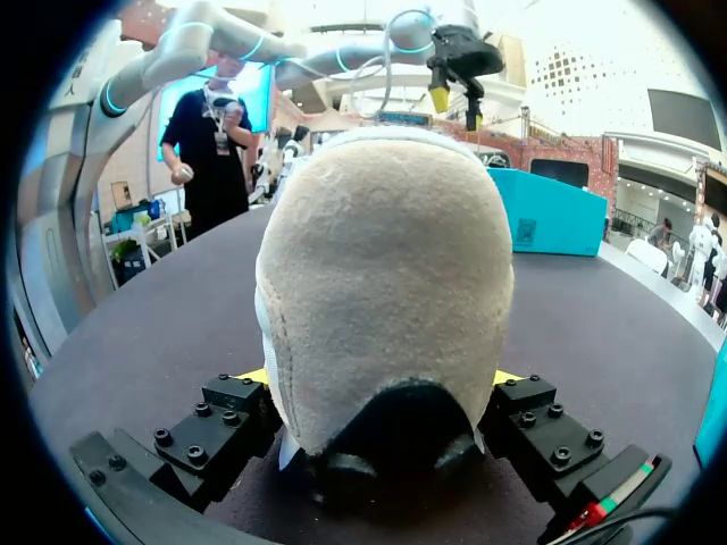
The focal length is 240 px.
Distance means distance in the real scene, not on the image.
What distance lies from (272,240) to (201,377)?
13.3 cm

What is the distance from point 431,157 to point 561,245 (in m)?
0.468

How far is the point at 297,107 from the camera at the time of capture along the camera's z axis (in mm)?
4752

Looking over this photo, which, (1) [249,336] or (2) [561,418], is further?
(1) [249,336]

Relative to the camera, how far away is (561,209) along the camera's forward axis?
33.6 cm

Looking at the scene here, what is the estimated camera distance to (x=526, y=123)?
4.384 meters

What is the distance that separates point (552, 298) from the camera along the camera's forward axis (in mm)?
224

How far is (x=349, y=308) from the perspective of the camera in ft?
0.171

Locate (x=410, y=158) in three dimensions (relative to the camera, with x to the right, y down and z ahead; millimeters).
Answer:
(7, -28, 51)

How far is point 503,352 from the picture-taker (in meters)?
0.153

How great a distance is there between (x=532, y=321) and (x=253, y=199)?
15.969ft

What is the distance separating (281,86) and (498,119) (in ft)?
19.301

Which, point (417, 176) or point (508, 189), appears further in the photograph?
point (508, 189)

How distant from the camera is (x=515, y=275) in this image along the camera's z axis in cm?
28.1

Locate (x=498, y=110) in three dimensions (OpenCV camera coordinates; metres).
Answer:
(3.247, -4.647, 4.793)

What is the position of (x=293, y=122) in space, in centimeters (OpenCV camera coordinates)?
(-219.8, -398.5, 483.0)

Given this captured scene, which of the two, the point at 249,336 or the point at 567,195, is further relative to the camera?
the point at 567,195

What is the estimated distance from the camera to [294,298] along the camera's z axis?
5.4 centimetres

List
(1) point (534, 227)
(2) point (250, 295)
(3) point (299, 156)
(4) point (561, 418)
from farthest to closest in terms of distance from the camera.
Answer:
1. (3) point (299, 156)
2. (1) point (534, 227)
3. (2) point (250, 295)
4. (4) point (561, 418)

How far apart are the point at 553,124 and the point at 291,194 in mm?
6986

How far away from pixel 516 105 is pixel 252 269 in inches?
283.64

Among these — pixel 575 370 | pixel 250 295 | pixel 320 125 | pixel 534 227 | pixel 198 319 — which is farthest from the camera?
pixel 320 125

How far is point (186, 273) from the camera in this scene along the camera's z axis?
26.4cm
